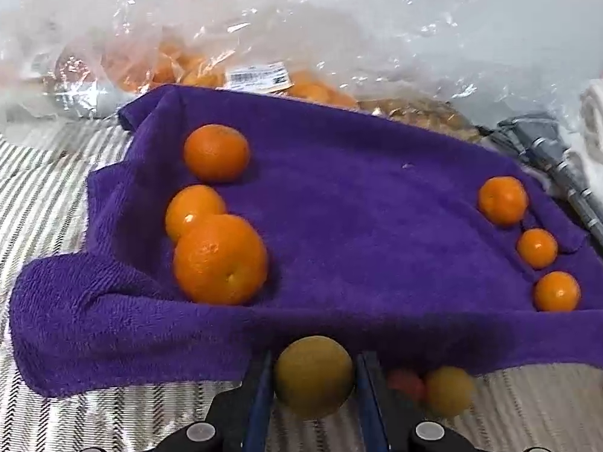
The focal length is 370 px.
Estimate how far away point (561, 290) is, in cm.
20.2
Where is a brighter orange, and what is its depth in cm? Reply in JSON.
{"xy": [220, 263], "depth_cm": 13.9}
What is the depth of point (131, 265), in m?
0.129
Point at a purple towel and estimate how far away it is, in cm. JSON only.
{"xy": [384, 254], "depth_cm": 21.6}
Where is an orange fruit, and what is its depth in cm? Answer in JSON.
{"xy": [216, 154], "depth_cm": 20.5}
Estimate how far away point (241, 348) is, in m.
0.127
